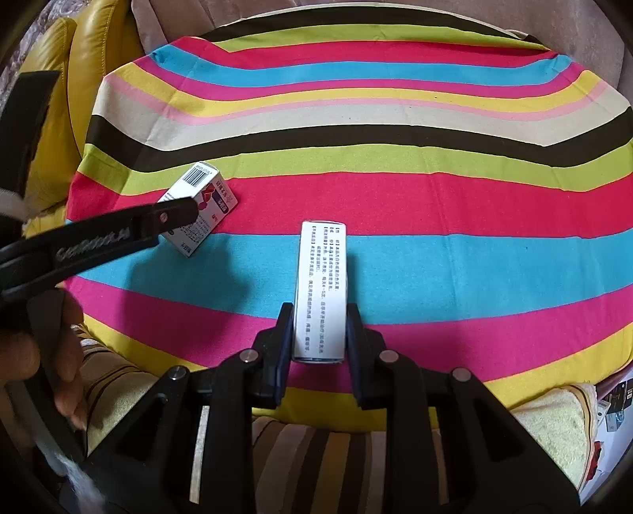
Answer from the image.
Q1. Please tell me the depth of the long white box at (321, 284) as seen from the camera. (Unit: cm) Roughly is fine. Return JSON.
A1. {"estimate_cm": 11}

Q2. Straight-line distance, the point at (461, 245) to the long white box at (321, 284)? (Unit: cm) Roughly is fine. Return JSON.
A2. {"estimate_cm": 11}

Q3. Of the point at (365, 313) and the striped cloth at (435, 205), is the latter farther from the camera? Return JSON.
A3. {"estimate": true}

